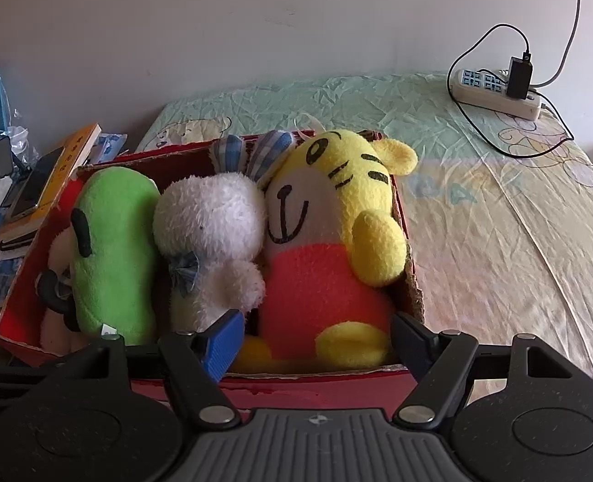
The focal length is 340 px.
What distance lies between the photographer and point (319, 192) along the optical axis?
202mm

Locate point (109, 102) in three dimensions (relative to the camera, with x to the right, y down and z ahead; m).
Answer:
(-0.435, -0.312, 0.653)

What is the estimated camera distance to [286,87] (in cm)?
62.0

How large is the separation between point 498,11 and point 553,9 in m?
0.150

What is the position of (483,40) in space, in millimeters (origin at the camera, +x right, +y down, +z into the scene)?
(374, -410, 534)

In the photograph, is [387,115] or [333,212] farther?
[387,115]

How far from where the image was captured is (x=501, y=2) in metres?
0.460

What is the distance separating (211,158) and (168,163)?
4.9 centimetres

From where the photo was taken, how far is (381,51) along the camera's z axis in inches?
22.92

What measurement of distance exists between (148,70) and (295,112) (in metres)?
0.344

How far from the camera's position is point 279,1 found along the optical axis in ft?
1.678

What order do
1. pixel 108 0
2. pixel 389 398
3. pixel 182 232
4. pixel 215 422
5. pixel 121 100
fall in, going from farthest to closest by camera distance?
pixel 121 100, pixel 108 0, pixel 182 232, pixel 389 398, pixel 215 422

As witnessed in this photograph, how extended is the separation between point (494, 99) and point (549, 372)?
1.885ft

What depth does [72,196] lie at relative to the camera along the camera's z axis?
0.933ft

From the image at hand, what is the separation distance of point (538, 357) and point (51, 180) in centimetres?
65.3

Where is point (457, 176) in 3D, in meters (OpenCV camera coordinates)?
(0.207, -0.084, 0.404)

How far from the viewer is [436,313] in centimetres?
29.0

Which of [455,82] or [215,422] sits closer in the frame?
[215,422]

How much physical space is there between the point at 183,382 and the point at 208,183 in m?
0.151

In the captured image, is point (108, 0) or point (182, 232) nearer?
point (182, 232)

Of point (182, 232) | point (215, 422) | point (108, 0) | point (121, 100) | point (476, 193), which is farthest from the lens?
point (121, 100)

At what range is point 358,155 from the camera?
20.1 cm

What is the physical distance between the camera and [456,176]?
404 millimetres
